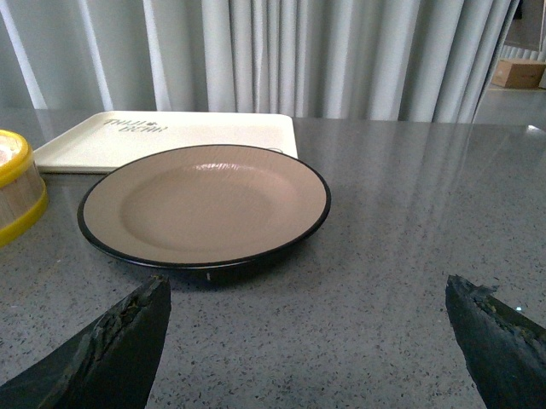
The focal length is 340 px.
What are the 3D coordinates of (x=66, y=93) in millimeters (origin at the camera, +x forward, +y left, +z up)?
(750, 460, 258)

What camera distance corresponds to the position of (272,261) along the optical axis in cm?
30.7

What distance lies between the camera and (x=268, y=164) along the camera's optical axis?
1.272ft

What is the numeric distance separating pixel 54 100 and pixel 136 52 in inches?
8.75

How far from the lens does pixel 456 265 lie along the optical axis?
0.307 m

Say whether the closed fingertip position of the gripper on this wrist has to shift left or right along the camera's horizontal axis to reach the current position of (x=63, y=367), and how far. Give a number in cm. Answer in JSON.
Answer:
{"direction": "left", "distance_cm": 4.7}

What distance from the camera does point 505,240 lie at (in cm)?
34.3

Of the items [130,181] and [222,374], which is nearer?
[222,374]

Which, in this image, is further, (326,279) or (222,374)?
(326,279)

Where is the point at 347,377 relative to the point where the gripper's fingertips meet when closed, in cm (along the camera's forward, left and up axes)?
(11.0, -3.8, -8.3)

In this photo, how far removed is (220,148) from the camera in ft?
1.332

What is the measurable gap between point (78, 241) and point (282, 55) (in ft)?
1.670

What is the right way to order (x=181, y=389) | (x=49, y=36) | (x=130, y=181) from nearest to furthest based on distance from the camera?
(x=181, y=389)
(x=130, y=181)
(x=49, y=36)

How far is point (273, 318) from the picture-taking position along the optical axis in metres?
0.250

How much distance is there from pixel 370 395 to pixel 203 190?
25.9 cm

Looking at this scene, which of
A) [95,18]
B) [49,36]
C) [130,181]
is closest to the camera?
[130,181]

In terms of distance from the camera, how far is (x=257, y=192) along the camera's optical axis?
1.204 ft

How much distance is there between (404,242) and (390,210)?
62 millimetres

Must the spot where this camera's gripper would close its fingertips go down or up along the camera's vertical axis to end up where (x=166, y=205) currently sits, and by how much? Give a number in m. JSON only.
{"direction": "up", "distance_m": 0.025}

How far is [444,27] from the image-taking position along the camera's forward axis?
61.4 cm

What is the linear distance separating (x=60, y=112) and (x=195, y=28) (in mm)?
354

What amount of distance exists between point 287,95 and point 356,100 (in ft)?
0.497

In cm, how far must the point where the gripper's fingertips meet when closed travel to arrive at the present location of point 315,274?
19.7

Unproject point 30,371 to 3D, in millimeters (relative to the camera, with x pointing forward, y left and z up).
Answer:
(62, 45, -30)

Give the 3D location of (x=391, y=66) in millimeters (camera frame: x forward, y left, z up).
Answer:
(669, -233, 283)

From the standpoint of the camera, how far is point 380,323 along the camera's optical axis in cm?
24.7

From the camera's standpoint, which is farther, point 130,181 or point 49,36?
point 49,36
